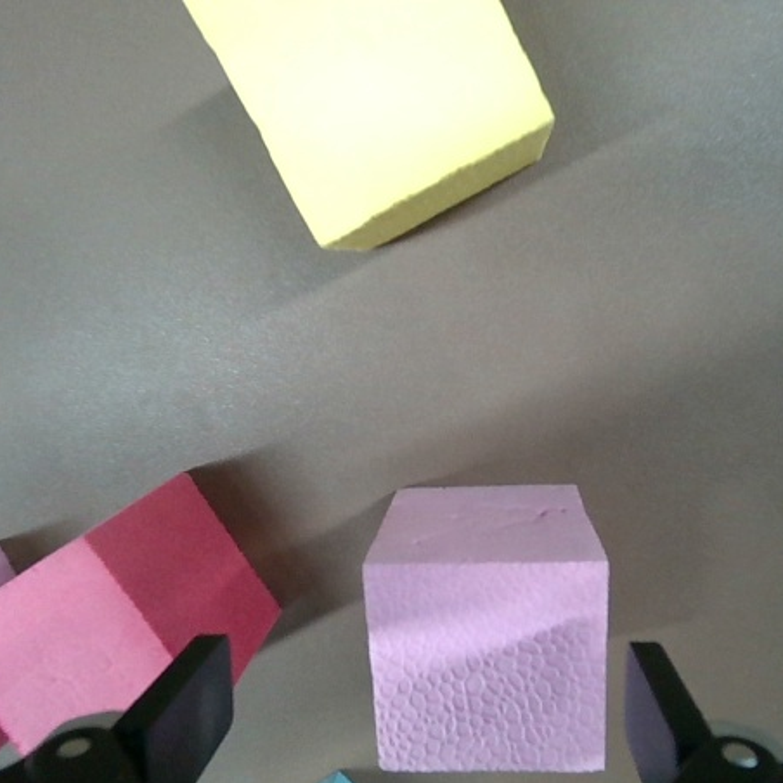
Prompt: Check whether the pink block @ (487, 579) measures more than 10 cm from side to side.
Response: No.

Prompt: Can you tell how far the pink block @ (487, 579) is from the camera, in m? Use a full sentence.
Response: The z-distance from the camera to the pink block @ (487, 579) is 0.165 m.

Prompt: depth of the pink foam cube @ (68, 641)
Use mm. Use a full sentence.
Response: From where the picture was taken, the pink foam cube @ (68, 641) is about 180 mm away.

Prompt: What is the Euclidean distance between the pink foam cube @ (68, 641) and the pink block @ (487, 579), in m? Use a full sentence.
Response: In the real scene, the pink foam cube @ (68, 641) and the pink block @ (487, 579) are separated by 0.116 m, point to point.

